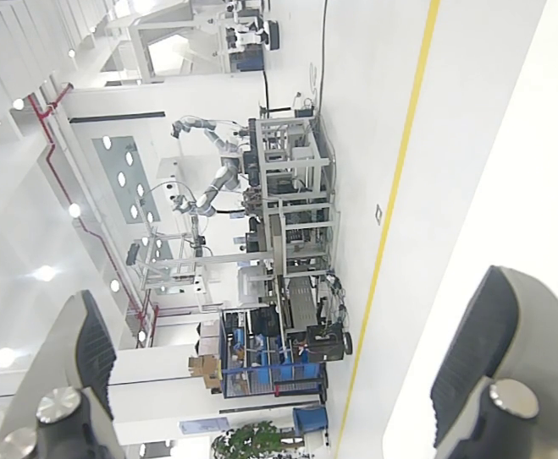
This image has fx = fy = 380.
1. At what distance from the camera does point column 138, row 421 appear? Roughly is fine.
17 feet
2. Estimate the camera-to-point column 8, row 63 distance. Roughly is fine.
13 feet
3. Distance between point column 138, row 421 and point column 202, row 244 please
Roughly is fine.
9 feet
